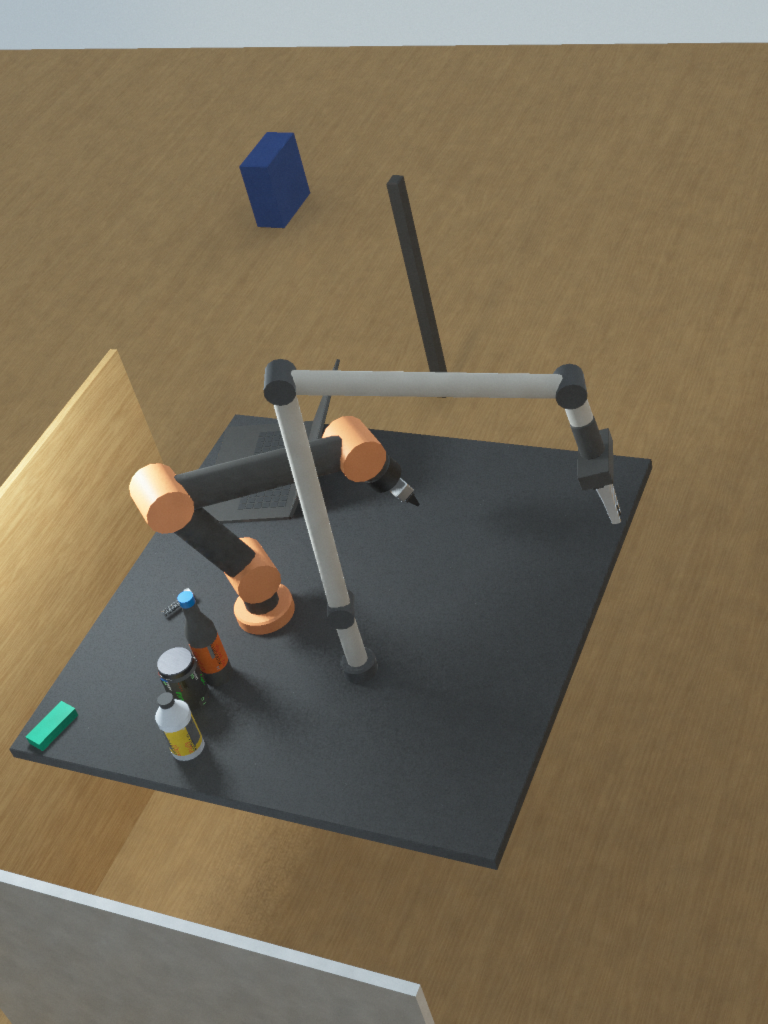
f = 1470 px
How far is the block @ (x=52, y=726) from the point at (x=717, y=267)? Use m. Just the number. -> 3.20
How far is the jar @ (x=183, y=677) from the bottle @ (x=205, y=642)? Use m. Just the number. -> 0.08
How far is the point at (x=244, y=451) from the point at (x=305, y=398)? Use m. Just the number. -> 1.72
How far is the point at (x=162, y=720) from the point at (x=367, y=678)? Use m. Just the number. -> 0.40
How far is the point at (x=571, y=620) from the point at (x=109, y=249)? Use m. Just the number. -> 3.86
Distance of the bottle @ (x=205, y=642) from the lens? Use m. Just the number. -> 2.84
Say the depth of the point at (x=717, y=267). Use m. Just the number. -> 5.19
